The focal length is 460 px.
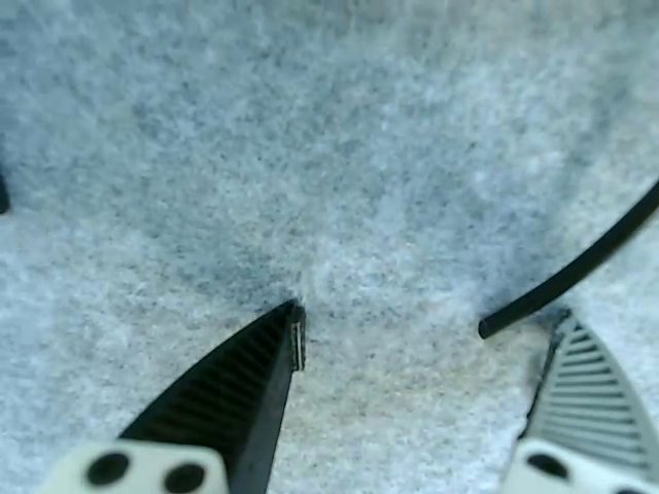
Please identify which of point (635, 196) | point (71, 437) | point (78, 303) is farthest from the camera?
point (71, 437)

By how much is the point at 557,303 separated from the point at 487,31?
0.07m

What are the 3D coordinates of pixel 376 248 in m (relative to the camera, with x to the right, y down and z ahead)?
(0.011, 0.000, 0.106)

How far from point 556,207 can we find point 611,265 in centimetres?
2.2

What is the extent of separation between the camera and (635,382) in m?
0.13

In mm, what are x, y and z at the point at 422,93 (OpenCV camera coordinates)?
(17, -29, 86)

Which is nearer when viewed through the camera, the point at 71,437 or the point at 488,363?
the point at 488,363

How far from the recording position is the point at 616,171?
94 millimetres

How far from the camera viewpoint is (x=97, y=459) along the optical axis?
0.239 ft

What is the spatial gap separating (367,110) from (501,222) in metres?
0.04

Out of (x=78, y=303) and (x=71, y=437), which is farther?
(x=71, y=437)

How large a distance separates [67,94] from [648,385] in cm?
15.9

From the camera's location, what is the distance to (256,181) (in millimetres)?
97

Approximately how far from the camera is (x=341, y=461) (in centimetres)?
15.4

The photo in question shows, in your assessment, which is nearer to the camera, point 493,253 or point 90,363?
point 493,253

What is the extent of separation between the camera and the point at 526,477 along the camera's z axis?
0.228 ft

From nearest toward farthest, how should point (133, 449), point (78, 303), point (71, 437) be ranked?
1. point (133, 449)
2. point (78, 303)
3. point (71, 437)

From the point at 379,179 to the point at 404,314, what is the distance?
0.04 metres

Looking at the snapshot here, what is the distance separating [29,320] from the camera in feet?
0.40

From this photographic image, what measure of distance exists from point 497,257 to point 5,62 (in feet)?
0.35

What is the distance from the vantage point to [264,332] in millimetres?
109

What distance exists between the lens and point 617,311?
0.375 feet

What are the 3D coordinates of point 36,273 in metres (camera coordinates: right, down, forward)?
(-0.071, 0.006, 0.114)
